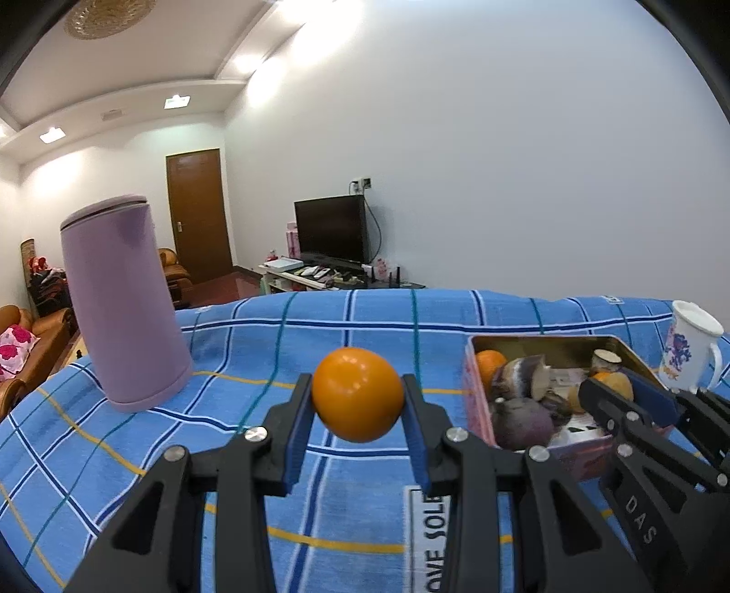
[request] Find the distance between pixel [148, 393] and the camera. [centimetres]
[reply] 24 centimetres
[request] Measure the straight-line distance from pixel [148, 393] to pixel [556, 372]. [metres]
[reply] 0.45 metres
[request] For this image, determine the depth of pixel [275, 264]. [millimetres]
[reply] 2252 millimetres
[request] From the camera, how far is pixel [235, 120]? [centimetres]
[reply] 300 centimetres
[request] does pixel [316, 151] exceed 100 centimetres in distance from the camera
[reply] yes
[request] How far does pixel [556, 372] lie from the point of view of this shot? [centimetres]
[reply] 25 centimetres
